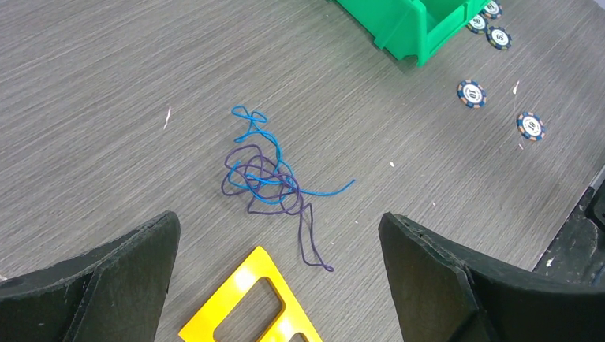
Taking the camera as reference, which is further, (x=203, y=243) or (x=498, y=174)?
(x=498, y=174)

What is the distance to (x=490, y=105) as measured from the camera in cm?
44.6

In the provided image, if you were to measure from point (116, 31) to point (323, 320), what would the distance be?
0.355 m

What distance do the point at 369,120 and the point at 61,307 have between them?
359 mm

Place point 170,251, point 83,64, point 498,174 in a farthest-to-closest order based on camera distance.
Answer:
point 498,174, point 83,64, point 170,251

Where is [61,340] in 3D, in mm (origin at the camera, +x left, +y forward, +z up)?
(49, 66, -34)

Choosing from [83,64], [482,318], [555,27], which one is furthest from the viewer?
[555,27]

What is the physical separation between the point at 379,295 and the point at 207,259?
0.166 metres

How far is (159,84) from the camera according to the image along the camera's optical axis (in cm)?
34.2

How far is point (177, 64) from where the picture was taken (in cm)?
35.5

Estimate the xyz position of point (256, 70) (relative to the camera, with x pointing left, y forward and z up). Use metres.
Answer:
(0.051, 0.376, 0.111)

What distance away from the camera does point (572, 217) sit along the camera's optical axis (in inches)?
16.52

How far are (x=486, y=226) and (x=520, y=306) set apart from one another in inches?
14.26

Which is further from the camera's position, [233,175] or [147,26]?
[147,26]

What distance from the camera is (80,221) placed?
0.283 m

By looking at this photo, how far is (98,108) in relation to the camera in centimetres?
31.8

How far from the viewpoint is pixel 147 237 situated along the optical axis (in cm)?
11.0

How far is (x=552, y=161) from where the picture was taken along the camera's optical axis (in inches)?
17.38

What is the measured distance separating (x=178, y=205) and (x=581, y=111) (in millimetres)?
547

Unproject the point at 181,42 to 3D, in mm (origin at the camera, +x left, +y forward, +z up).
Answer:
(131, 364, 139)

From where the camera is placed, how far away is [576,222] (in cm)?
41.9

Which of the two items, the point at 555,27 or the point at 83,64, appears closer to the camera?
the point at 83,64

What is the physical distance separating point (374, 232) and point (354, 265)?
0.040 m
